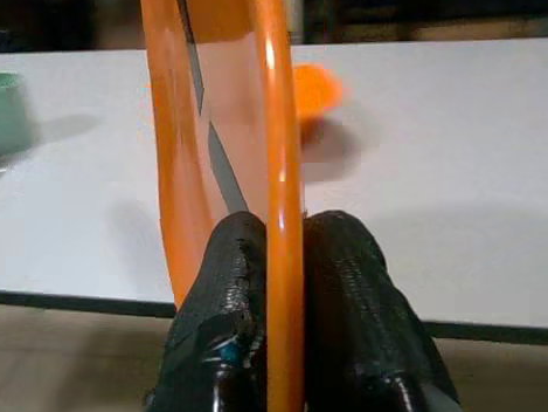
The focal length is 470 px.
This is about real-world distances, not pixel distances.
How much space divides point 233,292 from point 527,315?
0.283 m

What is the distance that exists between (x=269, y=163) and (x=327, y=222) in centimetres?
1.8

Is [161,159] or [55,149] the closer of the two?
[161,159]

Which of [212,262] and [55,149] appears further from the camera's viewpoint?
[55,149]

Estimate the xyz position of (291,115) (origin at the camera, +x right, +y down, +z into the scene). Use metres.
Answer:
(0.002, -0.013, 0.068)

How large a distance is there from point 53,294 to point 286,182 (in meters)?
0.306

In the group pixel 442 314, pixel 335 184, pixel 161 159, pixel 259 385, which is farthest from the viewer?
pixel 335 184

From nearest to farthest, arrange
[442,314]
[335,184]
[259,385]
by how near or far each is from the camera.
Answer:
1. [259,385]
2. [442,314]
3. [335,184]

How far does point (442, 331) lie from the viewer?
0.995ft

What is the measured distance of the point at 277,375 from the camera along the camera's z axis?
0.062 m

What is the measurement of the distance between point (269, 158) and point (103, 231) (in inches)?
13.70

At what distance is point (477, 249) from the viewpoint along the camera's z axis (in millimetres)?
351

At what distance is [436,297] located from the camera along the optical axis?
1.026 feet

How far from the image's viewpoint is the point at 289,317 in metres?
0.063

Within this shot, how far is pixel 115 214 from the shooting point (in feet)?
1.327

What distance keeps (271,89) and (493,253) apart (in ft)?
1.060

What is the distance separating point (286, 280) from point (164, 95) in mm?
162

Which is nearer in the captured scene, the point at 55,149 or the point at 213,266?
the point at 213,266

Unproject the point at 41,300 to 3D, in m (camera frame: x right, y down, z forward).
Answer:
(-0.165, 0.066, 0.328)

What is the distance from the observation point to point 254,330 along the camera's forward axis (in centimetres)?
6.3

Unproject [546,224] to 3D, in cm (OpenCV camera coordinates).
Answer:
(20.5, 1.4, 37.1)

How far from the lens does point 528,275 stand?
32.6cm

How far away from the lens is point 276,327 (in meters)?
0.063
